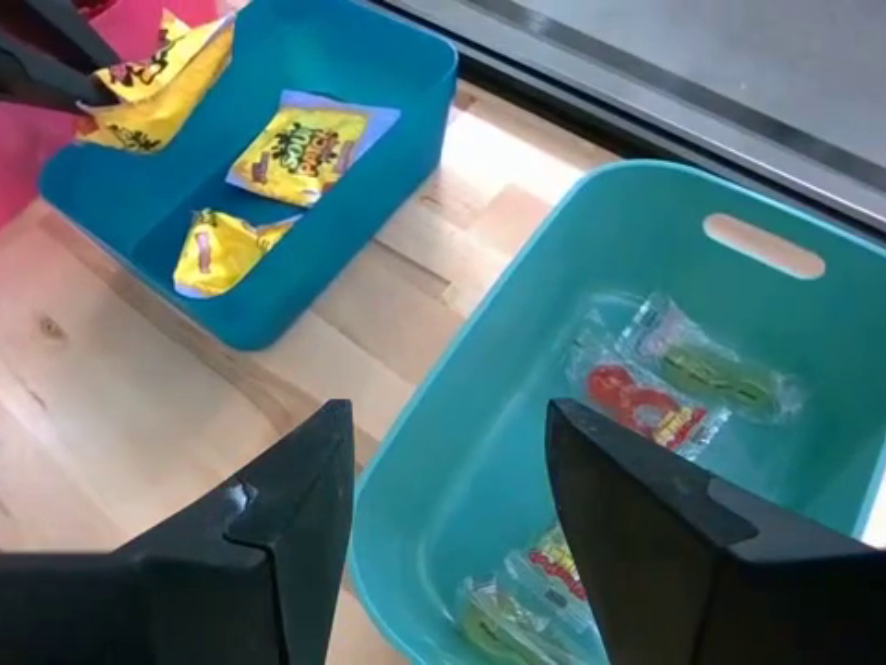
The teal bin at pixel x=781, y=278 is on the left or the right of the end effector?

right

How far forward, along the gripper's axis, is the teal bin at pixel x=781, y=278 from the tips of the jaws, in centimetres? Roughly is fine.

approx. 14 cm

